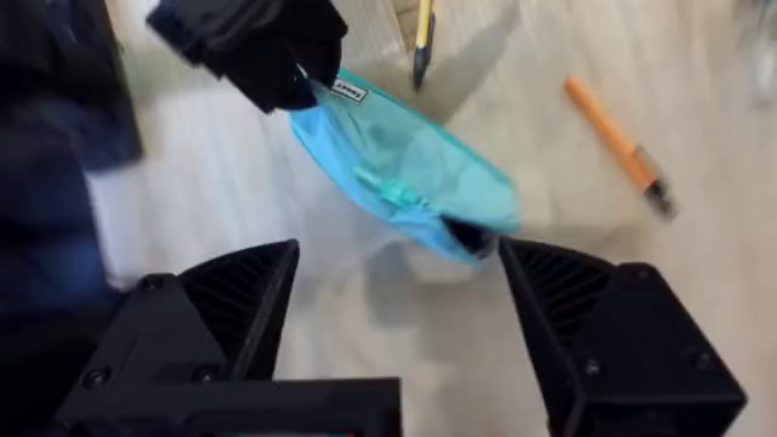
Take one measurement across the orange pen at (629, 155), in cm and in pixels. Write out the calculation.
True span ≈ 14.4 cm
Endpoints: (570, 78), (673, 213)
Span in the image = √((673 - 570)² + (213 - 78)²) = 170 px
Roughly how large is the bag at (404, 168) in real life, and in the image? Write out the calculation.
True span ≈ 18.2 cm
Endpoints: (308, 109), (507, 232)
Span in the image = √((507 - 308)² + (232 - 109)²) = 234 px
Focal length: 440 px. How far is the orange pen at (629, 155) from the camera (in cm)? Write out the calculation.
Distance from the camera = focal length · true span / span in the image = 440 · 14.4 / 170 = 37.3 cm
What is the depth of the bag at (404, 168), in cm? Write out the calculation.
Distance from the camera = focal length · true span / span in the image = 440 · 18.2 / 234 = 34.2 cm
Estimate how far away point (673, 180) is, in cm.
37.5
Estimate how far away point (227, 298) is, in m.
0.145
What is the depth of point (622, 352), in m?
0.112
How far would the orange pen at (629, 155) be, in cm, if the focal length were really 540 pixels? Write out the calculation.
Distance from the camera = focal length · true span / span in the image = 540 · 14.4 / 170 = 45.7 cm
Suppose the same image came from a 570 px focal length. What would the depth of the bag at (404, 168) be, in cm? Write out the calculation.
Distance from the camera = focal length · true span / span in the image = 570 · 18.2 / 234 = 44.3 cm
